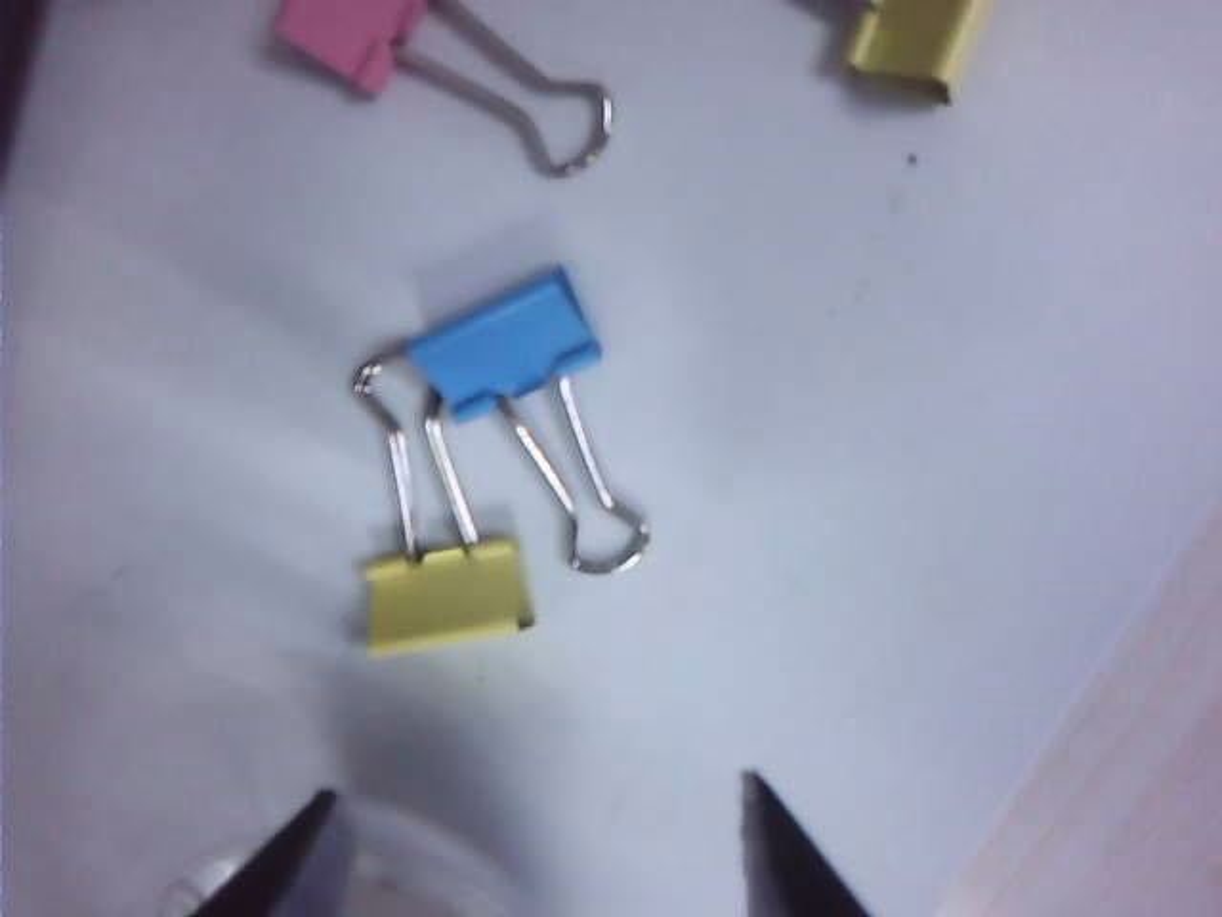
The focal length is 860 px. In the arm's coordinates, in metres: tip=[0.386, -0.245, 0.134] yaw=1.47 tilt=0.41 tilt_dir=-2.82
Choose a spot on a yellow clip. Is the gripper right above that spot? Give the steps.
Yellow clip: at (913, 42)
Spot straight below the gripper: (626, 644)
Offset right in the image ≈ 0.038 m
Offset up in the image ≈ 0.091 m
Image right, in the arm's axes = (cos(yaw), sin(yaw)) = (cos(1.47), sin(1.47)) = (0.101, 0.995)
Image up, in the arm's axes = (-sin(yaw), cos(yaw)) = (-0.995, 0.101)
Move = offset right × image right + offset up × image up = 0.038 × (0.101, 0.995) + 0.091 × (-0.995, 0.101) = (-0.087, 0.047) m
Goal = tip + move = (0.386, -0.245) + (-0.087, 0.047) = (0.299, -0.198) m
Distance to move = √((-0.087)² + 0.047²) = 0.099 m
Lined up (within 0.02 m)? 0.099 ≥ 0.02, so no
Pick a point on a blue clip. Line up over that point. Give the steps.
Blue clip: at (527, 335)
Spot straight below the gripper: (626, 644)
Offset right in the image ≈ -0.014 m
Offset up in the image ≈ 0.051 m
Image right, in the arm's axes = (cos(yaw), sin(yaw)) = (cos(1.47), sin(1.47)) = (0.101, 0.995)
Image up, in the arm's axes = (-sin(yaw), cos(yaw)) = (-0.995, 0.101)
Move = offset right × image right + offset up × image up = -0.014 × (0.101, 0.995) + 0.051 × (-0.995, 0.101) = (-0.052, -0.009) m
Goal = tip + move = (0.386, -0.245) + (-0.052, -0.009) = (0.334, -0.254) m
Distance to move = √((-0.052)² + (-0.009)²) = 0.053 m
Already lined up (within 0.02 m)? 0.053 ≥ 0.02, so no
